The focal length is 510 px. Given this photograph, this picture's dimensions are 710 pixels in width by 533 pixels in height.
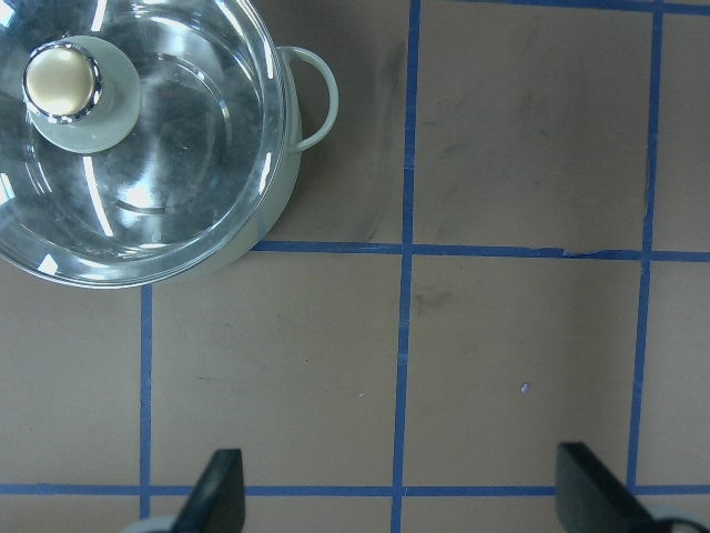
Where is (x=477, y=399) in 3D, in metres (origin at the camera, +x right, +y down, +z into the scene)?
(0.114, 0.134, 0.505)

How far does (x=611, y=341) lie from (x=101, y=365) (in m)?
0.495

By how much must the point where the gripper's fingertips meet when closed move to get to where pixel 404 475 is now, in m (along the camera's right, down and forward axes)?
(0.031, 0.150, 0.346)

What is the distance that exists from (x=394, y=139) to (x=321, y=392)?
252 millimetres

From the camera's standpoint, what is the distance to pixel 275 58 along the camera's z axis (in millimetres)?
346

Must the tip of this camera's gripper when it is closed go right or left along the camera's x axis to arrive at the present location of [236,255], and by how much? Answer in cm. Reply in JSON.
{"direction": "left", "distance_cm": 11.4}

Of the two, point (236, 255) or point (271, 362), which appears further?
point (271, 362)

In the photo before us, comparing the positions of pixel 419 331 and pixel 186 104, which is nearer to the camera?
pixel 186 104

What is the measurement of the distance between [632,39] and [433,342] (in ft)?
1.143

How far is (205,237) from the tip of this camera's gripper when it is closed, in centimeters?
23.5

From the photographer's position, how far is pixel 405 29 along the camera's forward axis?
47.7 cm

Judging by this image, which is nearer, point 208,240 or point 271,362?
point 208,240

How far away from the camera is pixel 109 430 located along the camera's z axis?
48.7 cm

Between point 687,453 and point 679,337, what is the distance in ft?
0.399

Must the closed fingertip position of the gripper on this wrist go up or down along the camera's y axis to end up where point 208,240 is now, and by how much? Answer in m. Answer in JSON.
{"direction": "up", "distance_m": 0.075}

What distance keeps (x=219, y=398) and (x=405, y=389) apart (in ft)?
0.589

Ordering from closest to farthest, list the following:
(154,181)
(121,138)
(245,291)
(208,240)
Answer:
(121,138) < (208,240) < (154,181) < (245,291)

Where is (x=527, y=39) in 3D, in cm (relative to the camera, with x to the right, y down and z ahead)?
(15.7, -21.1, 48.4)

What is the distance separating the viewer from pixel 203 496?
0.116m

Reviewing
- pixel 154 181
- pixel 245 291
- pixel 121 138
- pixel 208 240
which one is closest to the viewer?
pixel 121 138

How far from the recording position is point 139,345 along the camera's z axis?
483 mm

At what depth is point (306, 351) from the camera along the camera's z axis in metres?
0.493

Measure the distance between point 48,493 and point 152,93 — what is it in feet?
1.275

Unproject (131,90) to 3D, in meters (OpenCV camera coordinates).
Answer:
(-0.138, -0.103, 0.306)

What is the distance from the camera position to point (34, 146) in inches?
15.22

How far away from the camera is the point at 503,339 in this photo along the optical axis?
0.502 m

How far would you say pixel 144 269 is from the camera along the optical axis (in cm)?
35.1
